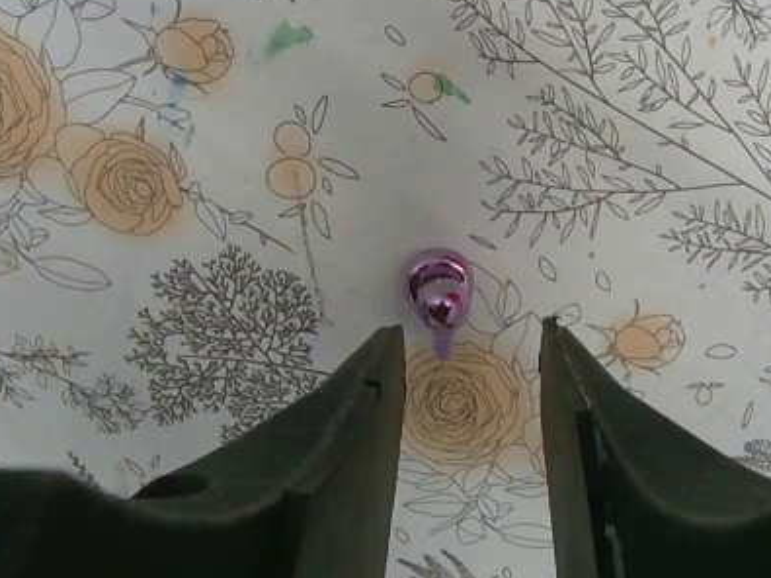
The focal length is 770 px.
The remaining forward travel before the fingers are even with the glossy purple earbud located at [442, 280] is 4.2cm.
